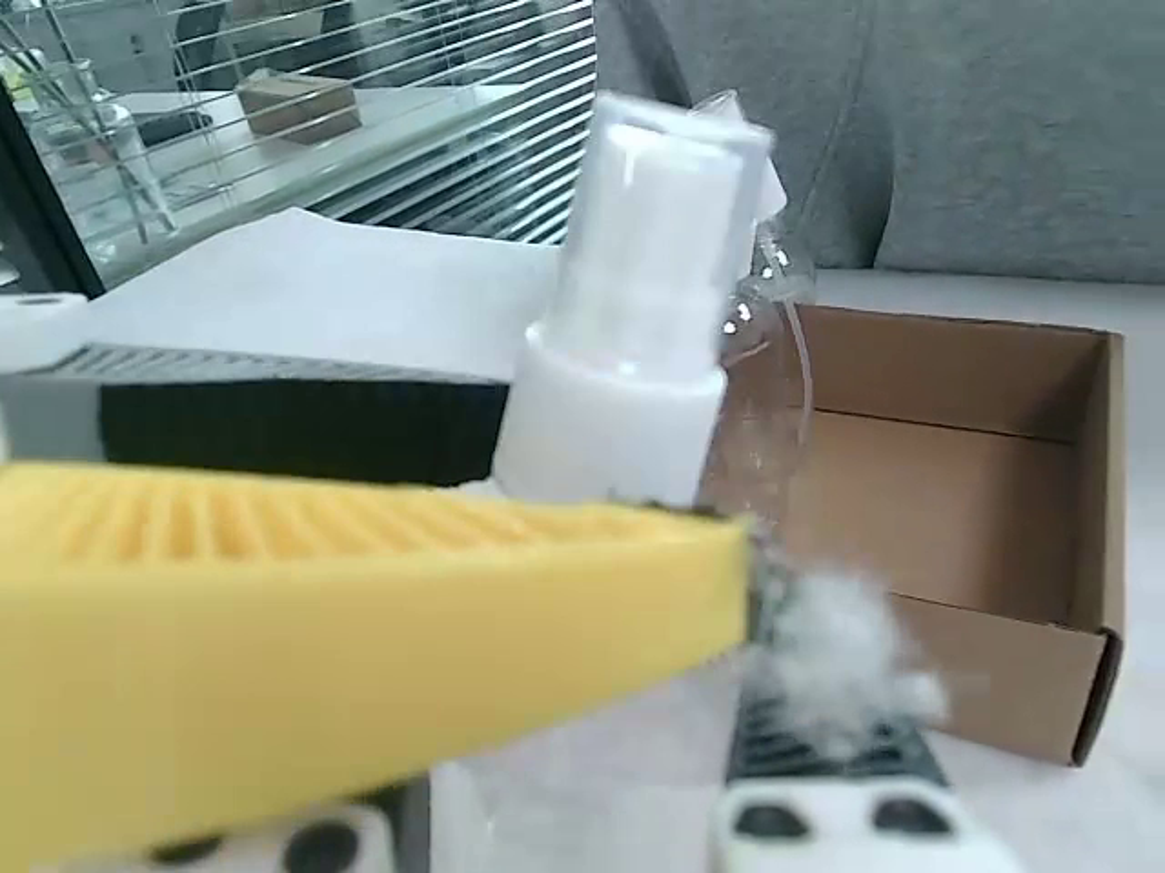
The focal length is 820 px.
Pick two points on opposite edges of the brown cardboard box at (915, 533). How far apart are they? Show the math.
Actual size ≈ 10.9 cm
Edge pixels: (789, 524), (1121, 549)
Size in the image = √((1121 − 789)² + (549 − 524)²) = 333 px
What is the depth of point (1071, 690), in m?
0.208
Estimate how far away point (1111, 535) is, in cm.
22.7
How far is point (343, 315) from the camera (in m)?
0.496
